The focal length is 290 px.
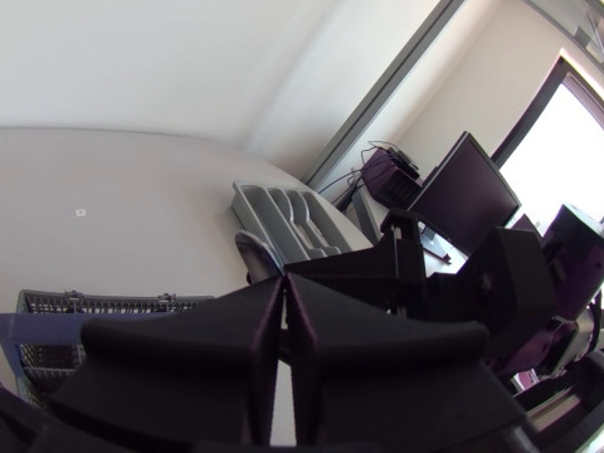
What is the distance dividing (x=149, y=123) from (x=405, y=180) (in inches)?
44.93

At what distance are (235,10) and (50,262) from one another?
666 mm

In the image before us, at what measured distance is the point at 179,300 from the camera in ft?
0.923

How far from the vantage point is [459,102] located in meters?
1.777

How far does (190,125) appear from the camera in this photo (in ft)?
2.461

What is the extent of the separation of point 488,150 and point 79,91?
7.595 feet

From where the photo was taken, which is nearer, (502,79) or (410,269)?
(410,269)

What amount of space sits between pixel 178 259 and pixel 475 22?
228.5 centimetres

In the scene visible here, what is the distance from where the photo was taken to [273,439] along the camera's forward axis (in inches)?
12.63

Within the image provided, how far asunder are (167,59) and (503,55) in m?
2.306

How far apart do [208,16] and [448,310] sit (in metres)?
0.714

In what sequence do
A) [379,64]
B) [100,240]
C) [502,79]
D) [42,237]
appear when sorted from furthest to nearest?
[502,79] > [379,64] > [100,240] > [42,237]

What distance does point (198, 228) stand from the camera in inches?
21.24

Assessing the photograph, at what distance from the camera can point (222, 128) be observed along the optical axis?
850mm

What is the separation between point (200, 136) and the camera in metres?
0.815

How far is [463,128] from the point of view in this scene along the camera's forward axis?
1.807 meters

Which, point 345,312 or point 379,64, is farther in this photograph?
point 379,64

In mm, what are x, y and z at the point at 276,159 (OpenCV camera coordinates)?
(-109, -287, 1193)

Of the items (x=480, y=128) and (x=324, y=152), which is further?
(x=480, y=128)

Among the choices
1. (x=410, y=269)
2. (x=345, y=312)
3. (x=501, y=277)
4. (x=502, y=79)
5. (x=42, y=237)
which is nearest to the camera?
(x=345, y=312)

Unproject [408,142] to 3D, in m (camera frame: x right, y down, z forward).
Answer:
(0.838, -0.638, 2.053)

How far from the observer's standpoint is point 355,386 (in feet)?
0.136

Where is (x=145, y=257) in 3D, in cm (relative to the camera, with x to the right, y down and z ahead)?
(-25.3, 5.4, 41.4)
